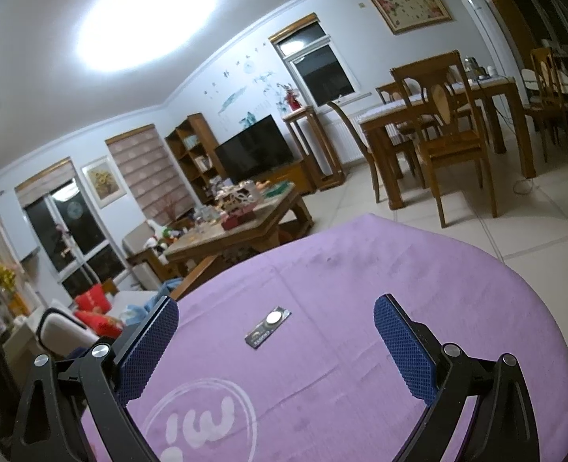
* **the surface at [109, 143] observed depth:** 124.5 inches.
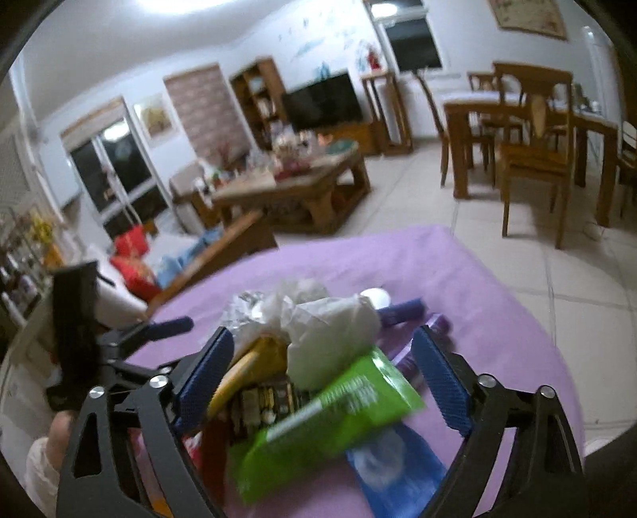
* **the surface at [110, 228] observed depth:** 95.8 inches.
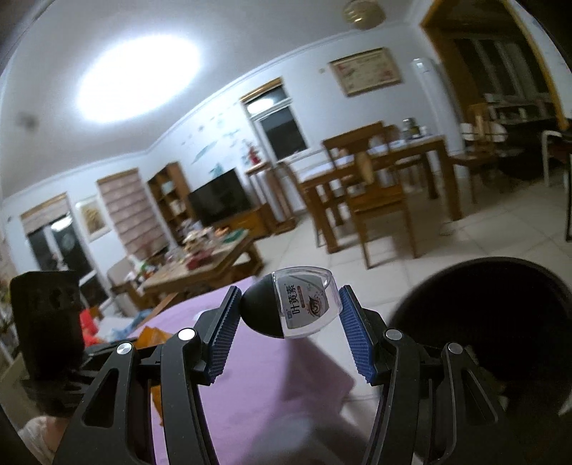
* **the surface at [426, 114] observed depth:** 102.8 inches.
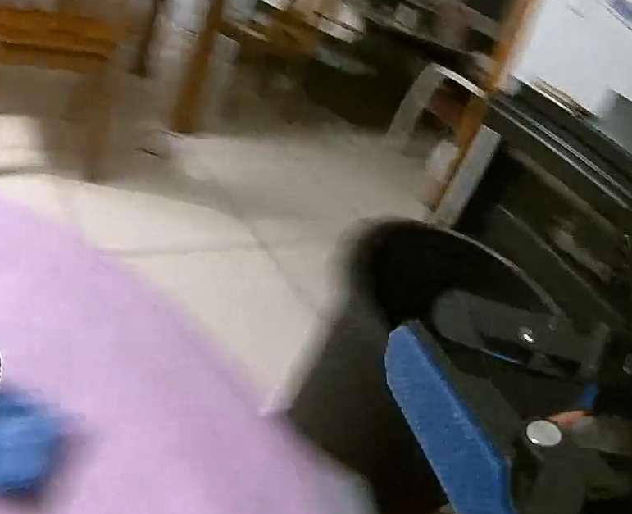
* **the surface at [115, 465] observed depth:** 8.0 inches.
